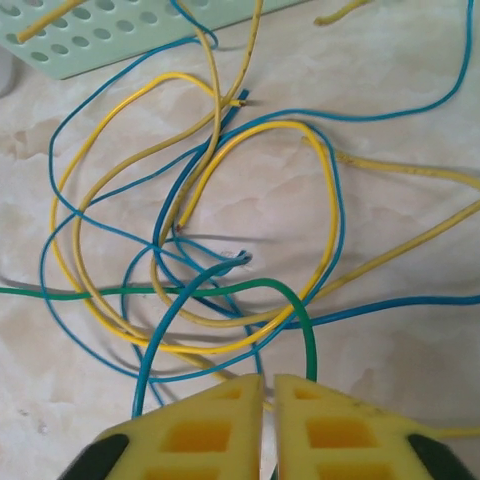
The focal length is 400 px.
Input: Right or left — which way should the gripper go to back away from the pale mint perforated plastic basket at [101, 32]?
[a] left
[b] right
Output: b
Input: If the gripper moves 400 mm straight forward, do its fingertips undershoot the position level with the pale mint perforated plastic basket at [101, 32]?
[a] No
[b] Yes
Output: a
